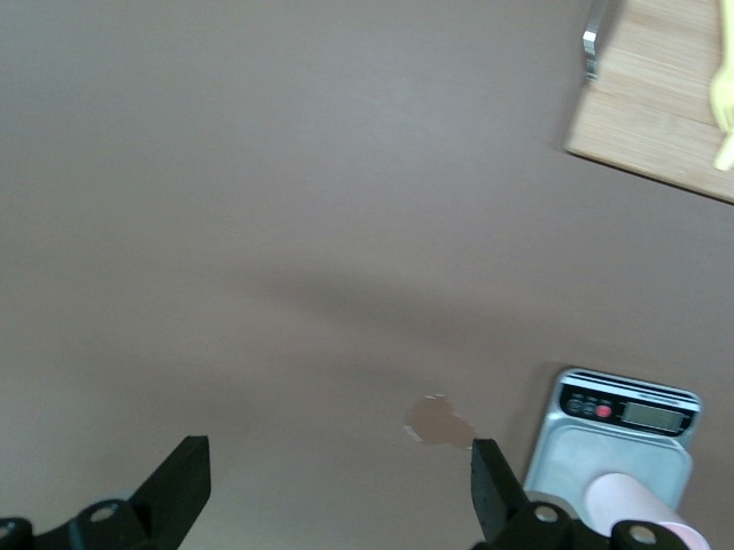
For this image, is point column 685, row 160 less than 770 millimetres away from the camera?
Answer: Yep
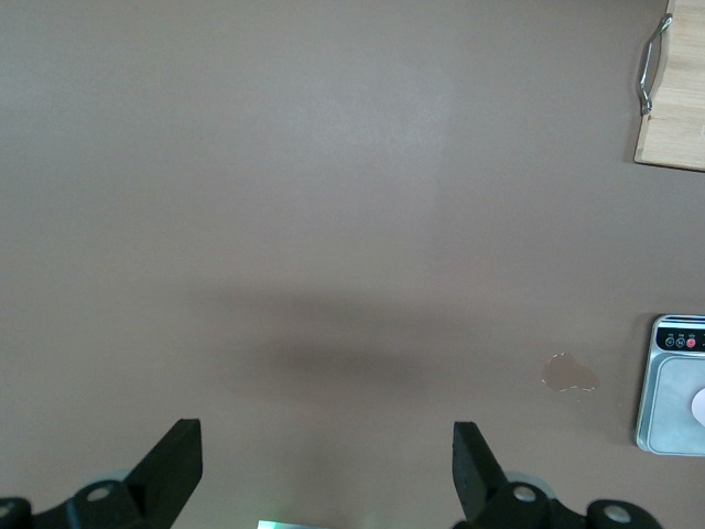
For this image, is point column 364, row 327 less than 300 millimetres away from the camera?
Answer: Nope
